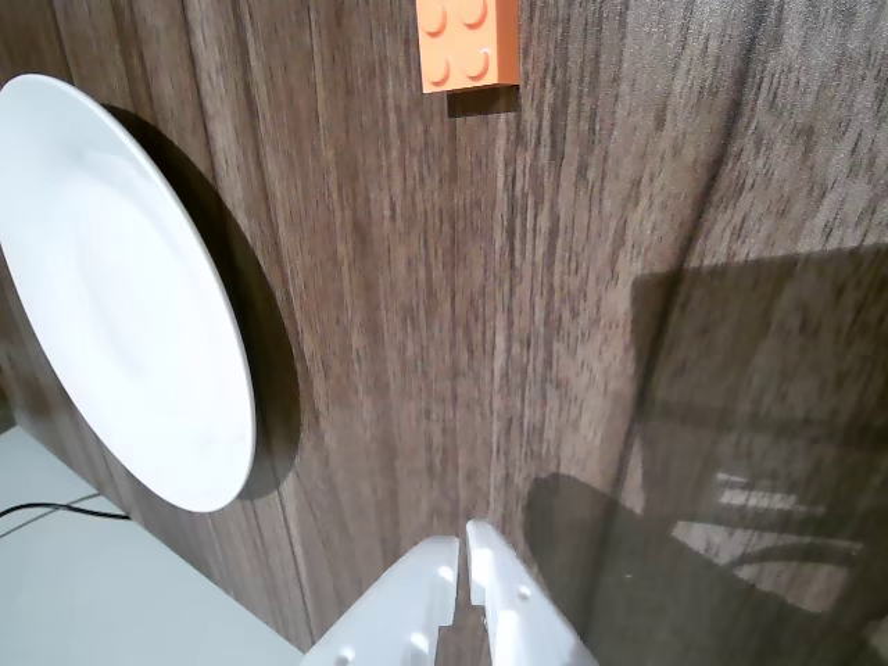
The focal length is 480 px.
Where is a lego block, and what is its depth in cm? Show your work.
Position in the image: (471, 46)
Opposite edges: (419, 46), (517, 43)
Apparent size = √((517 − 419)² + (46 − 43)²) = 98 px
Actual size ≈ 2.0 cm
Distance = focal length × actual size / apparent size = 480 × 2.0 / 98 = 9.8 cm
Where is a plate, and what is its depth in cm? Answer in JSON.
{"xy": [120, 285], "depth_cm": 23.4}
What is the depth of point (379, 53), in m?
0.116
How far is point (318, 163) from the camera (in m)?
0.140
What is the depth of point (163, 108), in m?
0.174
